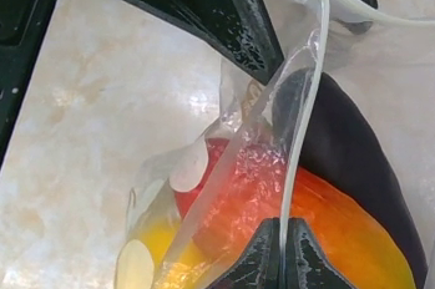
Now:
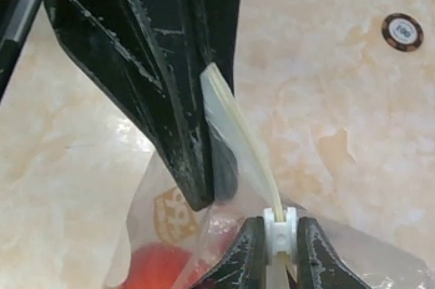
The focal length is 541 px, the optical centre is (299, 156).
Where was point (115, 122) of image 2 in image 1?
[144, 63]
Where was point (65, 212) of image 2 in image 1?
[102, 150]
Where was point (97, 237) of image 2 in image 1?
[133, 172]
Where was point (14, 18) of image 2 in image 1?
out of view
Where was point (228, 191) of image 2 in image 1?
moved
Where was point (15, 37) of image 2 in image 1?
out of view
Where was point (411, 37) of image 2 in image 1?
out of view
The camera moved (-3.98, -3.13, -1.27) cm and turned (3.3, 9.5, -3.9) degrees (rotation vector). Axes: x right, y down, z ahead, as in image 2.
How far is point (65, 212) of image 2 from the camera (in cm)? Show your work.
In image 1: (102, 150)
Lens distortion: small
Without the rotation = (102, 150) rotated by (-3.3, -9.5, 3.9) degrees = (-7, 164)
Shift in x = -7 - 65 = -72 px
Pixels from centre = -7 - 299 = -306 px
Depth = (focal length * move right - pixels from centre * move ahead) / shift = (541 * (-3.98) - (-306) * (-1.27)) / (-72) = (-2153.18 - 388.62) / (-72) = -2541.8 / (-72) = 35.3 cm
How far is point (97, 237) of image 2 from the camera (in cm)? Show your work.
In image 1: (133, 172)
Lens distortion: small
Without the rotation = (133, 172) rotated by (-3.3, -9.5, 3.9) degrees = (26, 190)
Shift in x = 26 - 97 = -71 px
Pixels from centre = 26 - 299 = -273 px
Depth = (focal length * move right - pixels from centre * move ahead) / shift = (541 * (-3.98) - (-273) * (-1.27)) / (-71) = (-2153.18 - 346.71) / (-71) = -2499.89 / (-71) = 35.2 cm
